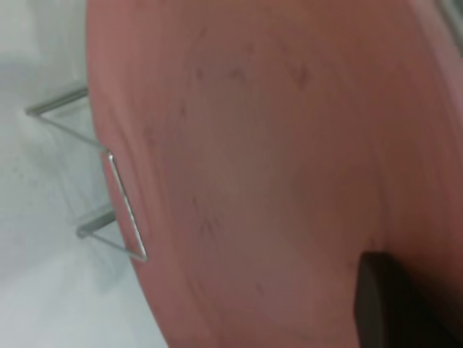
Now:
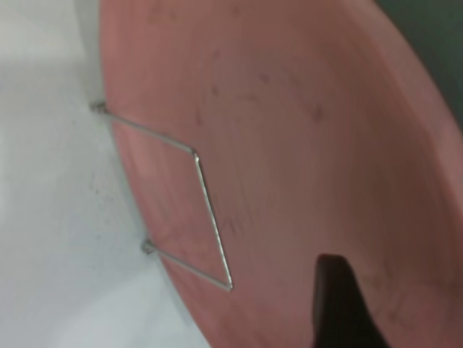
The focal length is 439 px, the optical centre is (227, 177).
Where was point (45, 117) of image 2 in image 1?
out of view
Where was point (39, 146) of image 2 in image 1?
out of view
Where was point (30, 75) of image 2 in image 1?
out of view
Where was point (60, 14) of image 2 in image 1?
out of view
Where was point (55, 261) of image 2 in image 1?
out of view
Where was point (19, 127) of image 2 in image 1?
out of view
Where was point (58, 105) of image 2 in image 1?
out of view
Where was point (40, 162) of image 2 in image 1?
out of view
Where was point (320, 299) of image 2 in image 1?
on the gripper
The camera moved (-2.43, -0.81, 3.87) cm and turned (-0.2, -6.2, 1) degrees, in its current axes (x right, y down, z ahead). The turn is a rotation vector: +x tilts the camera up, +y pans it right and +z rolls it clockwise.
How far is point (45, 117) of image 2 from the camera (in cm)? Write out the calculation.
Same point in image 1: out of view, so can't triangulate
Estimated depth ≈ 23.0 cm
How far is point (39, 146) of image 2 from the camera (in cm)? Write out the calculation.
Same point in image 1: out of view, so can't triangulate
Estimated depth ≈ 23.1 cm
